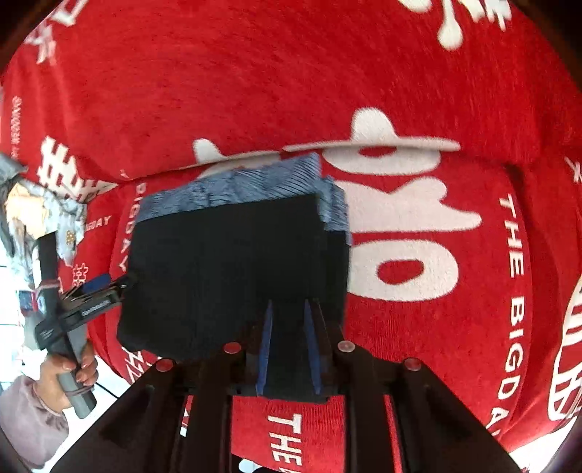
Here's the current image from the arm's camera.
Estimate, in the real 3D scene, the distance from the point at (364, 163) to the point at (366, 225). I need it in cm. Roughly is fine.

approximately 7 cm

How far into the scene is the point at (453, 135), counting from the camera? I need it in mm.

approximately 158 mm

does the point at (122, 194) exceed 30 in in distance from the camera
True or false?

false

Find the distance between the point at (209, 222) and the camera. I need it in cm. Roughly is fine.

approximately 20 cm

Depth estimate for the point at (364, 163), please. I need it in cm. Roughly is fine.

approximately 23 cm

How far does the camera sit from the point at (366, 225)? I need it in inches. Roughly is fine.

approximately 8 in

